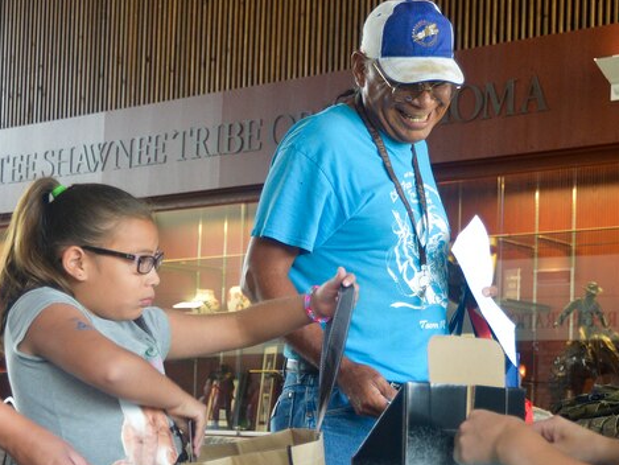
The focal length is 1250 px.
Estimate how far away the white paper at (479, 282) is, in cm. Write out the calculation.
Edge pixels: (472, 217), (514, 368)
Physical size: about 27.6 cm
Apparent size = sqrt((514 - 472)^2 + (368 - 217)^2) = 157 px
Distance = focal length * physical size / apparent size = 1250 * 27.6 / 157 = 219.7 cm
